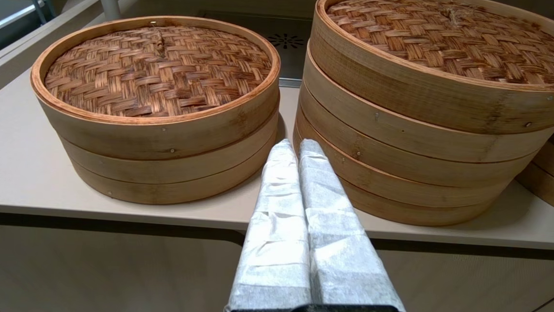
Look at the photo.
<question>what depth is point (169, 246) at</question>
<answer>That's 13.4 in.</answer>
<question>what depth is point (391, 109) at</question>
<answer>That's 10.1 in.</answer>
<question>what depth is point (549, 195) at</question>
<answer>That's 14.2 in.</answer>
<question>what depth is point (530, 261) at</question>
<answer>That's 13.6 in.</answer>
